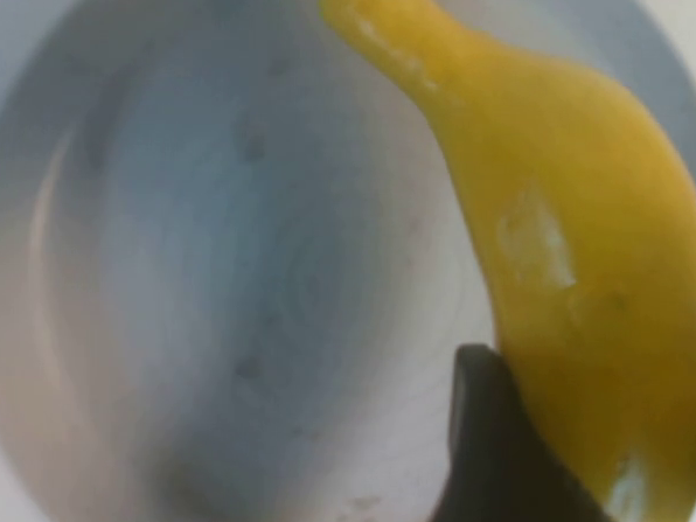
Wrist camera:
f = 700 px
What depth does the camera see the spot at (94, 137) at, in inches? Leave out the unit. 8
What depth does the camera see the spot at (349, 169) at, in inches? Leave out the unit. 8
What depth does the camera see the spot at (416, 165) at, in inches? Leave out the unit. 8
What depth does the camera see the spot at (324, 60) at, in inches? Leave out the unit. 8
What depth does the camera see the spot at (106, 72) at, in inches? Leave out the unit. 7
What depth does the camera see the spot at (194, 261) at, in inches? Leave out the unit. 8
